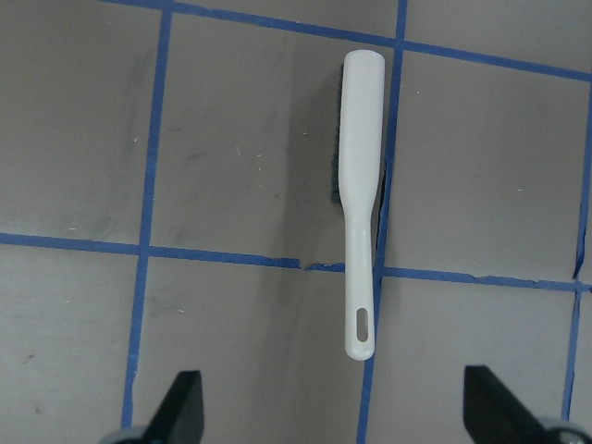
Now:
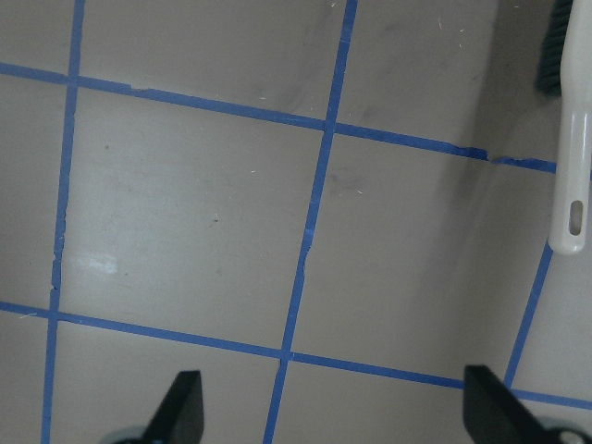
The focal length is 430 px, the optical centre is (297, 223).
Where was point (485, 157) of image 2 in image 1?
[297, 266]
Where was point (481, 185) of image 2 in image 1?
[298, 292]
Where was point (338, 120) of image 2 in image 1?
[151, 244]
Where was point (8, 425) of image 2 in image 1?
out of view
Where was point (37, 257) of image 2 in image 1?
out of view
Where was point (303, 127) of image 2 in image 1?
[117, 253]
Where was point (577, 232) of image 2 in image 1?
[365, 338]
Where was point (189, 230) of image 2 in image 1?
[1, 370]
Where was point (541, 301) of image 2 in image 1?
[373, 395]
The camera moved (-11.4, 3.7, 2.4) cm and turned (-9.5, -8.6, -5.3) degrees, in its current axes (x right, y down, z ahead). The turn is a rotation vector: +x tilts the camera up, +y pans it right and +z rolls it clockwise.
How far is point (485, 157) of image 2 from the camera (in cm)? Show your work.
Same point in image 1: (297, 266)
Lens distortion: small
With the camera's turn undone = (297, 266) rotated by (9.5, 8.6, 5.3) degrees = (361, 197)
Parallax in x = 361 − 485 = -124 px
Pixels from centre = 361 − 297 = 64 px
Depth = (focal length × move right − pixels from centre × move ahead) ÷ parallax = (430 × (-11.4) − 64 × 2.4) ÷ (-124) = (-4902 − 153.6) ÷ (-124) = -5055.6 ÷ (-124) = 40.8 cm
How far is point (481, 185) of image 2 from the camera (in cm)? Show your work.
Same point in image 1: (298, 292)
Lens distortion: small
With the camera's turn undone = (298, 292) rotated by (9.5, 8.6, 5.3) degrees = (360, 223)
Parallax in x = 360 − 481 = -121 px
Pixels from centre = 360 − 297 = 63 px
Depth = (focal length × move right − pixels from centre × move ahead) ÷ parallax = (430 × (-11.4) − 63 × 2.4) ÷ (-121) = (-4902 − 151.2) ÷ (-121) = -5053.2 ÷ (-121) = 41.8 cm
